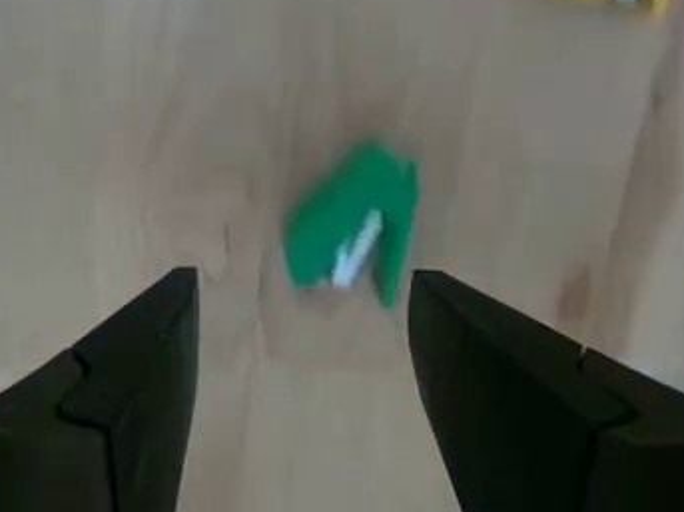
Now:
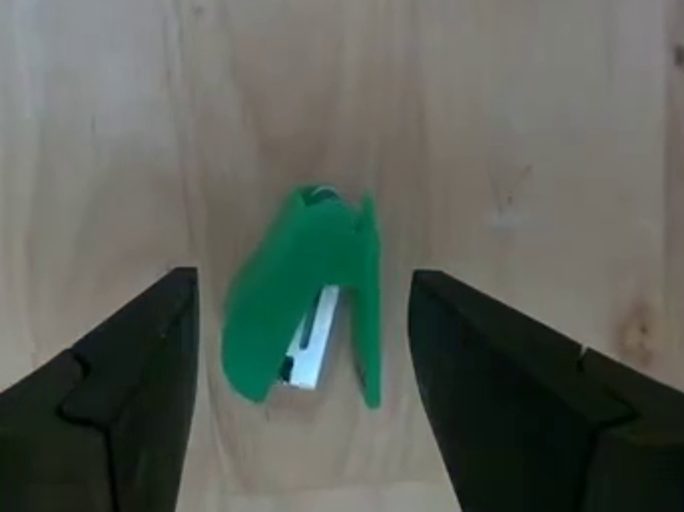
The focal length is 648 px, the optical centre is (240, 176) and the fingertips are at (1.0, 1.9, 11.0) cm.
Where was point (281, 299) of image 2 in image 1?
[337, 218]
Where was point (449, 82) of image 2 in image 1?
[491, 87]
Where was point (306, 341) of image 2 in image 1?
[350, 249]
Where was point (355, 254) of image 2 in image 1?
[397, 197]
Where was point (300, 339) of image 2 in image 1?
[345, 247]
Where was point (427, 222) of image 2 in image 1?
[449, 187]
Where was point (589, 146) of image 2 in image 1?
[576, 152]
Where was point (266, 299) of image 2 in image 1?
[324, 217]
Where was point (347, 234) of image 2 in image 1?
[394, 182]
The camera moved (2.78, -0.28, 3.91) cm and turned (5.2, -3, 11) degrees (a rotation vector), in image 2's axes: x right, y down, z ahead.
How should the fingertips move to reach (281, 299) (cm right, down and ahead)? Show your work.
Same point in image 1: (337, 218)
Lens distortion: small
Corrected for the turn = (337, 218) rotated by (-5.2, 3, -11) degrees = (385, 255)
Disparity in x = 385 − 281 = 104 px
Pixels from centre = 385 − 240 = 145 px
Depth = (focal length × move right − pixels from centre × move ahead) / disparity = (648 × 2.78 − 145 × 3.91) / 104 = (1801.44 − 566.95) / 104 = 1234.49 / 104 = 11.9 cm
Right of the camera = (x − centre x) × depth / focal length = (281 − 240) × 11.9 / 648 = 0.8 cm
Down from the camera = (y − centre y) × depth / focal length = (299 − 176) × 11.9 / 648 = 2.3 cm
From the fingertips = (right, down, depth) − fingertips = (0.8, 2.3, 11.9) − (1.0, 1.9, 11.0) = (-0.2, 0.4, 0.9) cm
Between the fingers? maybe
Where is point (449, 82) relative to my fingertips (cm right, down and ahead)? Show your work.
Same point in image 1: (491, 87)
Lens distortion: small
Corrected for the turn = (491, 87) rotated by (-5.2, 3, -11) degrees = (511, 95)
Disparity in x = 511 − 449 = 62 px
Pixels from centre = 511 − 240 = 271 px
Depth = (focal length × move right − pixels from centre × move ahead) / disparity = (648 × 2.78 − 271 × 3.91) / 62 = (1801.44 − 1059.61) / 62 = 741.83 / 62 = 12.0 cm
Right of the camera = (x − centre x) × depth / focal length = (449 − 240) × 12.0 / 648 = 3.9 cm
Down from the camera = (y − centre y) × depth / focal length = (82 − 176) × 12.0 / 648 = -1.7 cm
From the fingertips = (right, down, depth) − fingertips = (3.9, -1.7, 12.0) − (1.0, 1.9, 11.0) = (2.9, -3.6, 1.0) cm
Between the fingers? no
